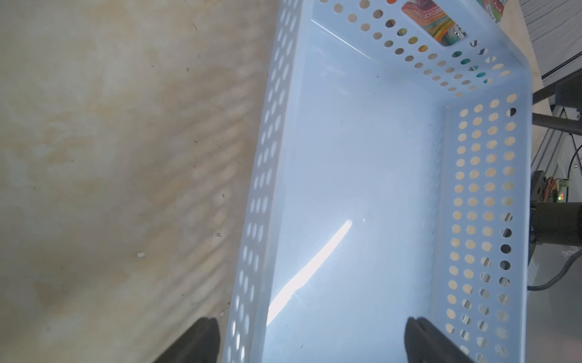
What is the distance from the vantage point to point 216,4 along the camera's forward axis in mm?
169

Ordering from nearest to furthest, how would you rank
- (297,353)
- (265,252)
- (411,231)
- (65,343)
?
(265,252)
(65,343)
(297,353)
(411,231)

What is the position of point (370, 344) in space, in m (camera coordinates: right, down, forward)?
(0.073, 0.141, 0.202)

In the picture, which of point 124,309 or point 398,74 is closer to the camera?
point 124,309

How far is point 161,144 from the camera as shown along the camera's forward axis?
150mm

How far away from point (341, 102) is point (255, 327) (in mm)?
181

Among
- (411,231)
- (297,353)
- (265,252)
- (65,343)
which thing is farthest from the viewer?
(411,231)

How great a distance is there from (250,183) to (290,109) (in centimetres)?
7.5

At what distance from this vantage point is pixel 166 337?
143 millimetres

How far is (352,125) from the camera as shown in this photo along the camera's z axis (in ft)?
0.698

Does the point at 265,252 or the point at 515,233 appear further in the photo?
the point at 515,233

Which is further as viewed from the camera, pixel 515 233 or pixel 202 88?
pixel 515 233

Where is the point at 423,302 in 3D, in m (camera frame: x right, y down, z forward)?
(0.142, 0.122, 0.234)

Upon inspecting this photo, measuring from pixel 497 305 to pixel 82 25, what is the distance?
1.146 feet

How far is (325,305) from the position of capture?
0.614ft

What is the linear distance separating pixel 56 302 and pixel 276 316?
12.4 cm

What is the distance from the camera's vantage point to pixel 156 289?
0.143 metres

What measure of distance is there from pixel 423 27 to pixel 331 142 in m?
0.119

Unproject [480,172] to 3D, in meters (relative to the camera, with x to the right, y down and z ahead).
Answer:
(0.193, -0.009, 0.225)

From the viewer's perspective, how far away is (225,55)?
0.554ft

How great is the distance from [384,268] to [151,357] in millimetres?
191

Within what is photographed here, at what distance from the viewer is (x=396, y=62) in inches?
8.92

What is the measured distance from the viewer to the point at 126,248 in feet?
0.456
